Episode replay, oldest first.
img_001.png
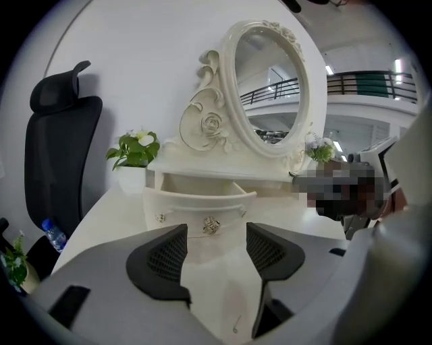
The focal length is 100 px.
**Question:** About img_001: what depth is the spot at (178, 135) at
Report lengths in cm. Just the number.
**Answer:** 25.0

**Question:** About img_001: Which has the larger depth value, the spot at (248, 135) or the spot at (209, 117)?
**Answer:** spot at (248, 135)

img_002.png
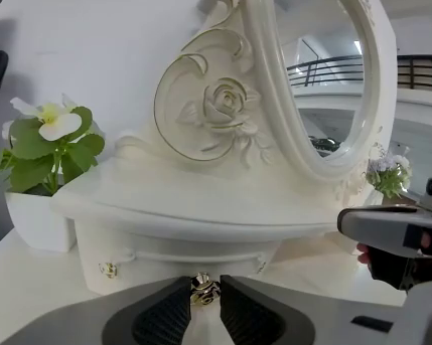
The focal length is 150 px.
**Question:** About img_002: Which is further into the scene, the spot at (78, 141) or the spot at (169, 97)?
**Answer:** spot at (169, 97)

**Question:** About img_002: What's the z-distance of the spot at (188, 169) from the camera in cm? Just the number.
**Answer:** 20.3

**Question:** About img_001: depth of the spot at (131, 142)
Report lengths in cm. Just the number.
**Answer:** 14.6

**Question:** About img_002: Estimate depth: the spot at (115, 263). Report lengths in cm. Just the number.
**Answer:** 8.5

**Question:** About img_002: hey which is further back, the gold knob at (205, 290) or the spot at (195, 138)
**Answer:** spot at (195, 138)

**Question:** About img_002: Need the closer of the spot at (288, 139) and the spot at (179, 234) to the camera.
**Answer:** spot at (179, 234)

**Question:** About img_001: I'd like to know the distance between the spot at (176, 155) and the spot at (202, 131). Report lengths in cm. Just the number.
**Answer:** 10.0

